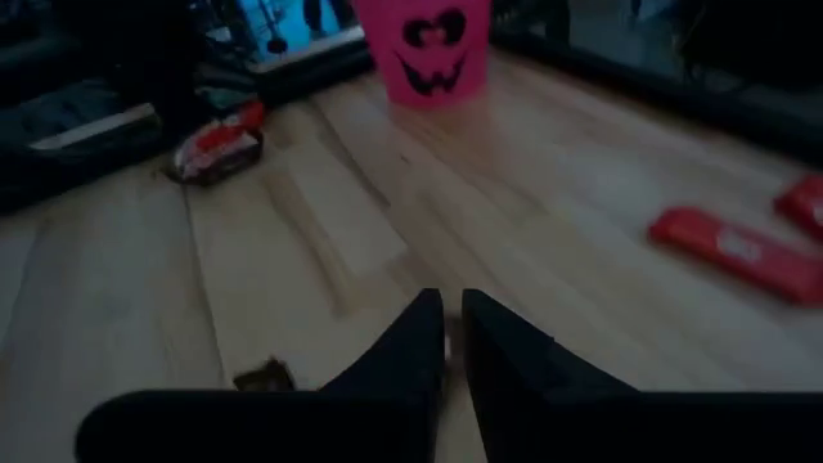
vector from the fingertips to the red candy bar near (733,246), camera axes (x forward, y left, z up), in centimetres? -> (12.2, -16.7, 1.2)
